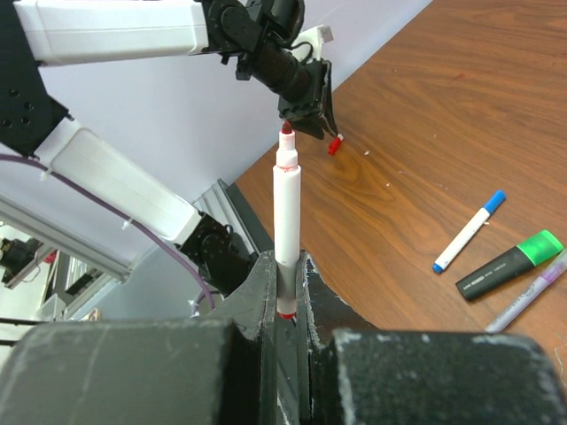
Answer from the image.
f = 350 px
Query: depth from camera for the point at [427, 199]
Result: 0.469 meters
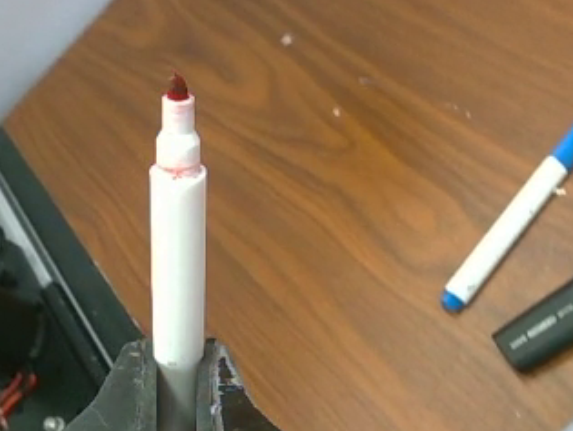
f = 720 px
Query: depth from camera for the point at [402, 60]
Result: 0.480 meters
